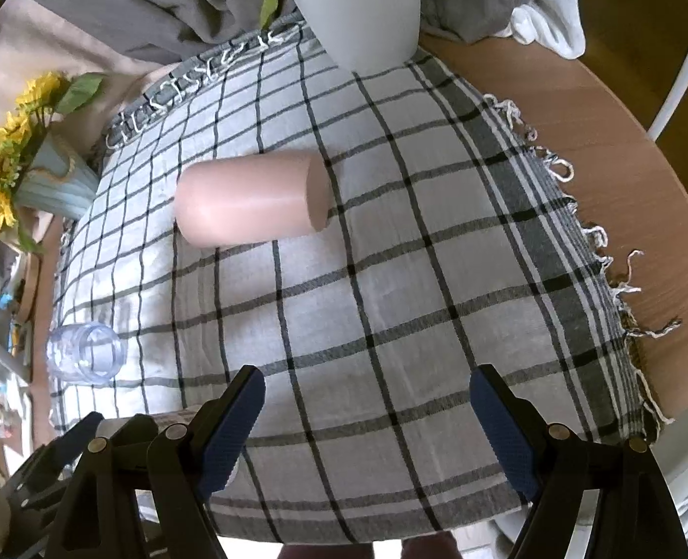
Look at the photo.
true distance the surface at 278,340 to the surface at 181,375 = 10.5 cm.
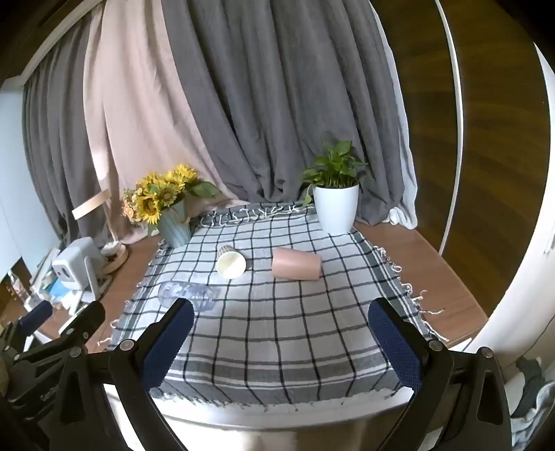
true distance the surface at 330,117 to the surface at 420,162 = 30.7 cm.
